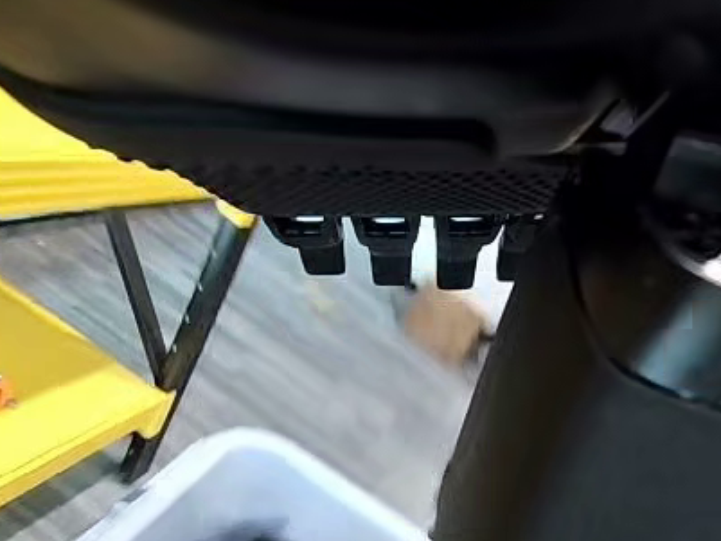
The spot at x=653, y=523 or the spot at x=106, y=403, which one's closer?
The spot at x=653, y=523
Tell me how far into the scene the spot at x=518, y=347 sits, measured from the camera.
2.7 inches
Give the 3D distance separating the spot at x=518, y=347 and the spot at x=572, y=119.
1.1 inches
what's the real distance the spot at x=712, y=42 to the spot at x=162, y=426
34.0 inches
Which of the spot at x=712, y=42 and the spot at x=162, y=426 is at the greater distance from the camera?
The spot at x=162, y=426
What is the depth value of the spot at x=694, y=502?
2.2 inches
